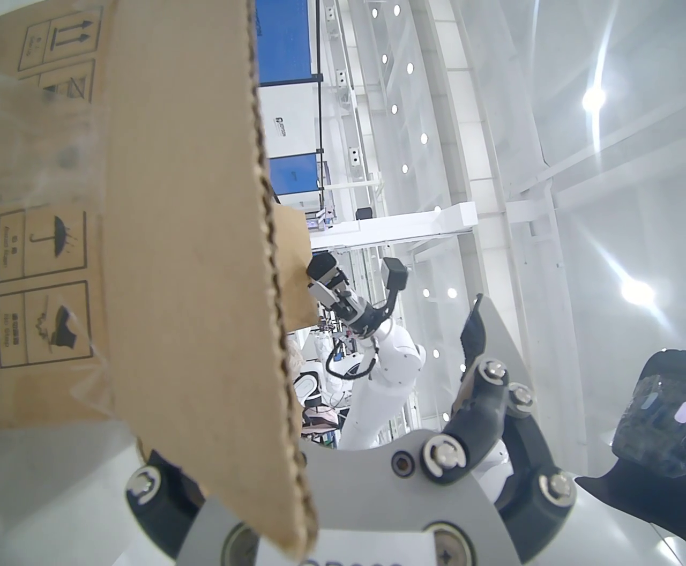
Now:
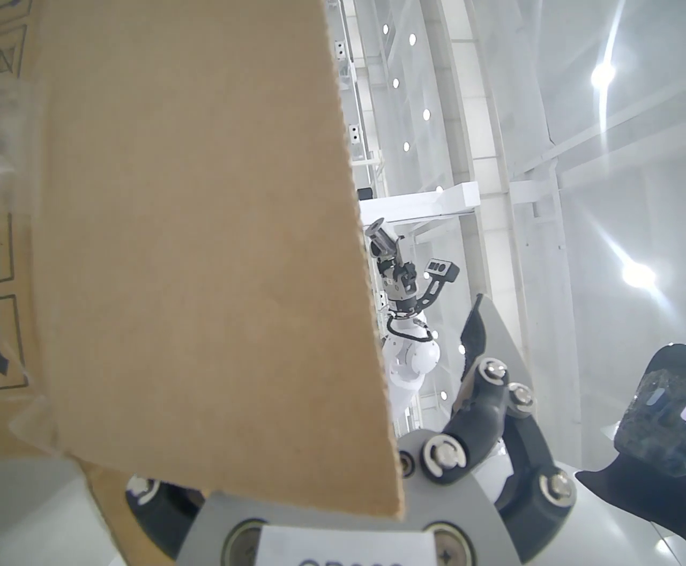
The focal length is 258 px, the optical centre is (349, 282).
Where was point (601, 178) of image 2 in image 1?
[596, 197]
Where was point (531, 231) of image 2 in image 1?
[529, 249]
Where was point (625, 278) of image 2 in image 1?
[624, 296]
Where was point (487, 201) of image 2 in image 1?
[484, 220]
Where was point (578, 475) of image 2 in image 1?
[579, 480]
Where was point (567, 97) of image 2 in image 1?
[560, 121]
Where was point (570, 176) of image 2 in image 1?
[566, 196]
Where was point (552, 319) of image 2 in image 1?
[553, 337]
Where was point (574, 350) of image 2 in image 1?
[576, 368]
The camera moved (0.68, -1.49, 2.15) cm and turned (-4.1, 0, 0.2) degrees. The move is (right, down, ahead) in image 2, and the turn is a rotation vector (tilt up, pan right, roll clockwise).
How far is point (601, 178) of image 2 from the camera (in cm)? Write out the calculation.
Match in image 1: (596, 197)
Lens distortion: too large to triangulate
Depth ≈ 352.6 cm
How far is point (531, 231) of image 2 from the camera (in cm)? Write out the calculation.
Match in image 1: (529, 249)
Lens distortion: small
With the camera's turn undone = (529, 249) rotated by (4.1, 0, -0.2) degrees = (531, 229)
Disparity in y = 229 - 231 = -2 px, too small to triangulate
Depth ≈ 458.0 cm
